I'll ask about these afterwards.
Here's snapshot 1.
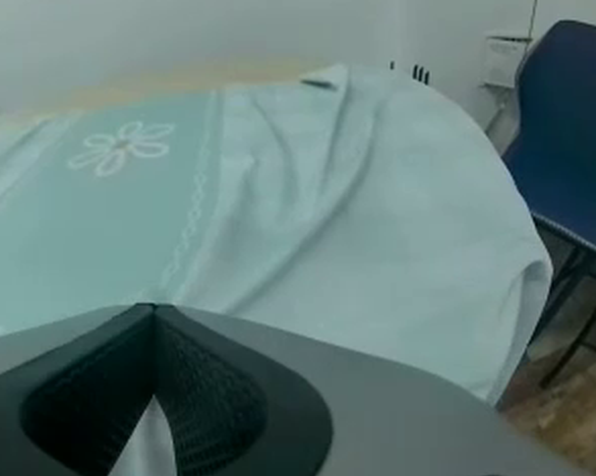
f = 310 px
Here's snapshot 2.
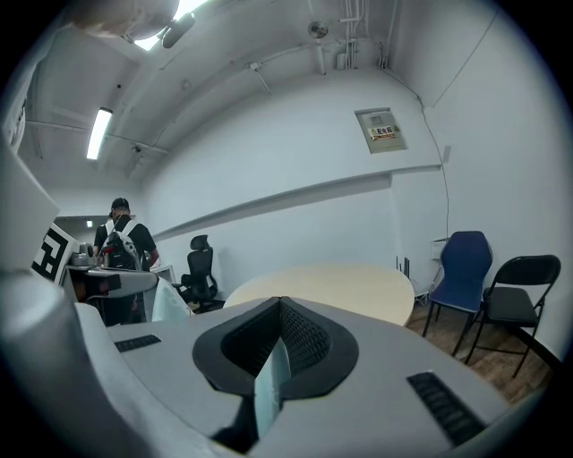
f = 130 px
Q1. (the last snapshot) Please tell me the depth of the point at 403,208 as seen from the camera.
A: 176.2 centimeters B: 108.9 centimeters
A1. B

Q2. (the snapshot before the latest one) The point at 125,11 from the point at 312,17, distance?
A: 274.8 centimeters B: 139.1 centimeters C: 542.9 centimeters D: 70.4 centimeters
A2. D

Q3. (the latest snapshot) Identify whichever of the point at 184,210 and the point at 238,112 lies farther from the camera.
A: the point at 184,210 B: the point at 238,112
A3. A

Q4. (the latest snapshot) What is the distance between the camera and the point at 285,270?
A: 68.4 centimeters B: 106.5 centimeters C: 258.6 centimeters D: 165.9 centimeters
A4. B

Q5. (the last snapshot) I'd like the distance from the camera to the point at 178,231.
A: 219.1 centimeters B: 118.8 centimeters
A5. A

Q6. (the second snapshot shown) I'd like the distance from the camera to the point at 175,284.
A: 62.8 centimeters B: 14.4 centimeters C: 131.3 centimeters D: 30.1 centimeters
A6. C

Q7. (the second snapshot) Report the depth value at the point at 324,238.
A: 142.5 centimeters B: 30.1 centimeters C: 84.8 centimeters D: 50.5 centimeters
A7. A

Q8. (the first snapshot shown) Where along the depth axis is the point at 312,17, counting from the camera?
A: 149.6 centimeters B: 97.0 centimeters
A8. B

